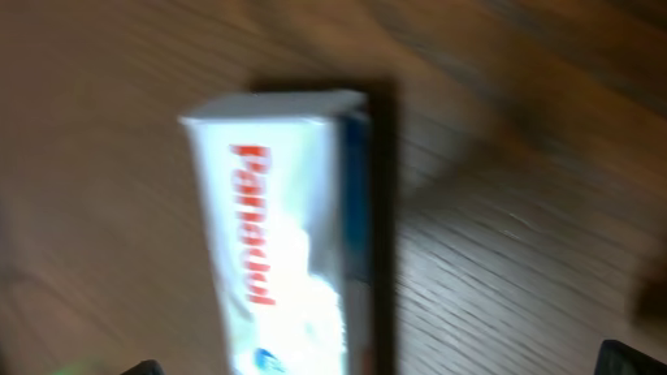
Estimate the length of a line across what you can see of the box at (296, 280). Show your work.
Physical size ≈ 4.8 cm
Edges: (216, 284), (369, 278)
Apparent size = √((369 - 216)² + (284 - 278)²) = 153 px
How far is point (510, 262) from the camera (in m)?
0.116
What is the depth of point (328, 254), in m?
0.113
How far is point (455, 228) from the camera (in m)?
0.120
